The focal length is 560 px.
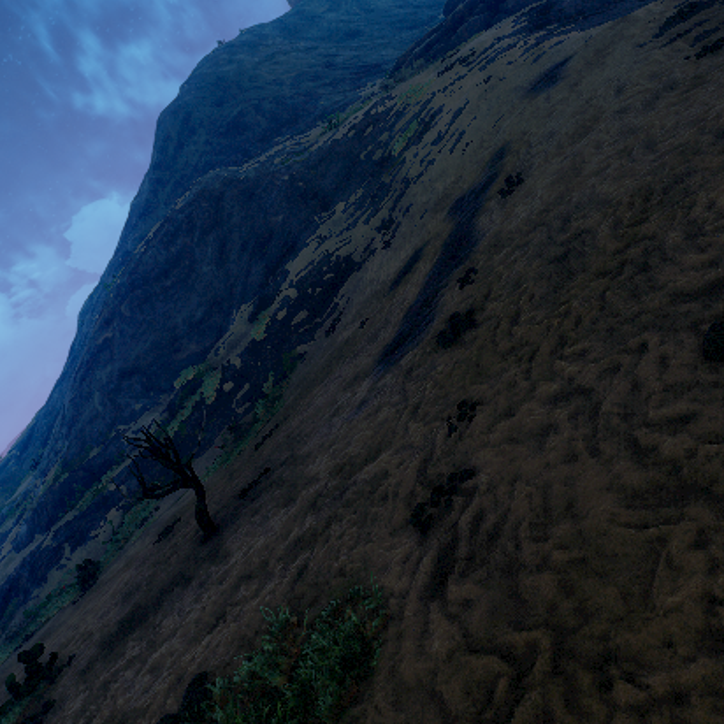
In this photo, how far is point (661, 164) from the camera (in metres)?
5.79

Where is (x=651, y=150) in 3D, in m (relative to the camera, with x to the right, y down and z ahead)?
(3.54, -2.60, 6.38)

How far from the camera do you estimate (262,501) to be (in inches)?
322

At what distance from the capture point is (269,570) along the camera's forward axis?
5654mm

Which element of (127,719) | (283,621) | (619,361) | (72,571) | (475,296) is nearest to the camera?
(619,361)

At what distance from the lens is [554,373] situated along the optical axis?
4.13 meters

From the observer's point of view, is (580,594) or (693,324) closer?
(580,594)

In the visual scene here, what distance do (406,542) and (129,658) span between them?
4682 millimetres

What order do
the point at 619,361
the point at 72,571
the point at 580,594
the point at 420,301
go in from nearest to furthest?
the point at 580,594 → the point at 619,361 → the point at 420,301 → the point at 72,571

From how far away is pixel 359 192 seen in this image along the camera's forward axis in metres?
20.1

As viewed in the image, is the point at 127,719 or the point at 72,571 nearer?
the point at 127,719

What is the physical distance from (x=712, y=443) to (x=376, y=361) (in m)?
7.14

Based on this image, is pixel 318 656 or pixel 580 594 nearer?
pixel 580 594

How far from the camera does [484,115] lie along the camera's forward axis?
14.1 metres

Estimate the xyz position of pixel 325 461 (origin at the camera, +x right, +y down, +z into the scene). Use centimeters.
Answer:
(-42, 116, 717)

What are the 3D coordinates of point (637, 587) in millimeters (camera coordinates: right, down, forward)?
(1046, 835, 2210)

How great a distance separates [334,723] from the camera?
301cm

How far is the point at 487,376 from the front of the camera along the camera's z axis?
16.9 ft

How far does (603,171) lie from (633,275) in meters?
3.48

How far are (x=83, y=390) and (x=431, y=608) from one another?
98.9ft

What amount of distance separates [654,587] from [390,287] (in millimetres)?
10810

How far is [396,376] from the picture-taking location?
305 inches

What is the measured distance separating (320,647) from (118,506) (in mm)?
19019
